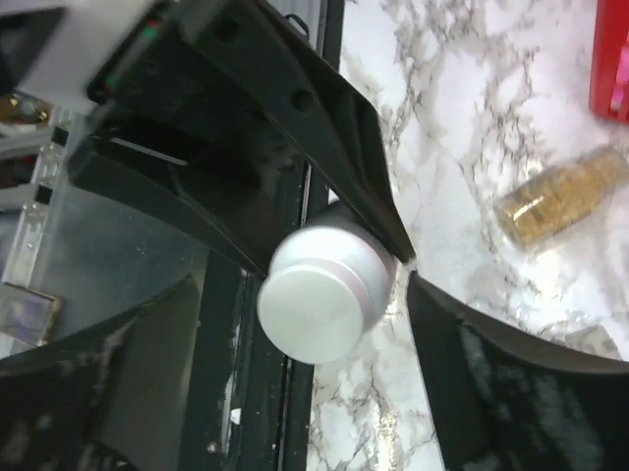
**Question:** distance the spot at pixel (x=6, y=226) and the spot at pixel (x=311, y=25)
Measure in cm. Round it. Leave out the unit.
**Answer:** 67

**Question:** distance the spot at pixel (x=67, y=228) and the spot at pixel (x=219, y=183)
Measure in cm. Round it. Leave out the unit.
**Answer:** 59

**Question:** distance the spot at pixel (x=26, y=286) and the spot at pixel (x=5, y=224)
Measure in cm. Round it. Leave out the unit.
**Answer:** 16

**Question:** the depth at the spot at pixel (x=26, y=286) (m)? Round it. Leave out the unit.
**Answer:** 0.65

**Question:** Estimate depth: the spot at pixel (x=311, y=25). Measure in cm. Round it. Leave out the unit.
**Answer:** 53

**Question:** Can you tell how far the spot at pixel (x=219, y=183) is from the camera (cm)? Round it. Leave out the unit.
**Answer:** 18

